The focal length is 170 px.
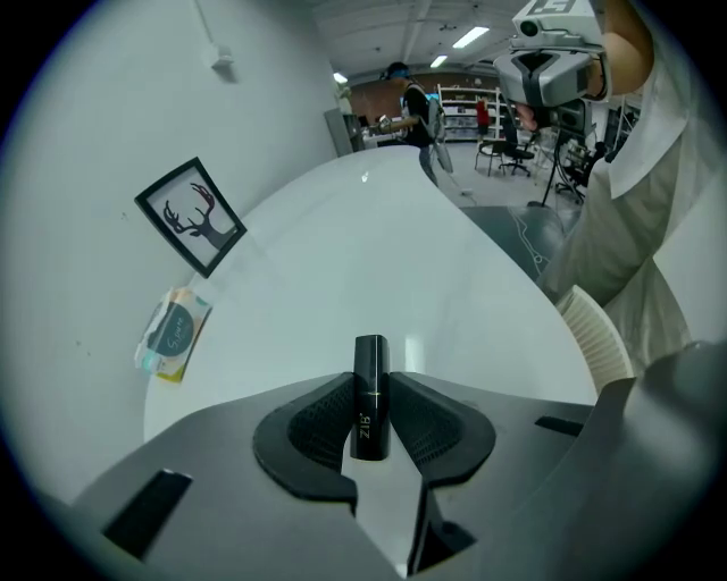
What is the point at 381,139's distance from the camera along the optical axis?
2844mm

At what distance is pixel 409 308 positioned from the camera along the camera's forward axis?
14.7 centimetres

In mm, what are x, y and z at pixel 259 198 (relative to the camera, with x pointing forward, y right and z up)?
(521, -390, 329)

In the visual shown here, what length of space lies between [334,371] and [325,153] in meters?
1.39

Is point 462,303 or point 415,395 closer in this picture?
point 415,395

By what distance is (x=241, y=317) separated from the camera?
0.610 feet

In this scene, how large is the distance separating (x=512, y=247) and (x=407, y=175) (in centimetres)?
121.1

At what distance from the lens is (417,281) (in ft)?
0.53

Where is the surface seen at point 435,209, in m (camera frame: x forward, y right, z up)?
(0.232, 0.101, 0.118)

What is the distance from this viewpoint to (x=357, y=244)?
218 mm

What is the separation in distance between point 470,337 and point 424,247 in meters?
0.11

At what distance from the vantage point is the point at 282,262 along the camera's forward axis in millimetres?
234

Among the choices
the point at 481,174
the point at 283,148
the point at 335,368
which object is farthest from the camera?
the point at 481,174

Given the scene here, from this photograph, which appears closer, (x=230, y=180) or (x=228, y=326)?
(x=228, y=326)

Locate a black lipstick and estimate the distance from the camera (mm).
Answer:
[370, 395], 98 mm

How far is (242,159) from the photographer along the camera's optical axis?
1.392 feet

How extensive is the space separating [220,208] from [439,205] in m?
0.43

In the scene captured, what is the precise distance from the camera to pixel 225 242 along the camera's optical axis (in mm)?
309
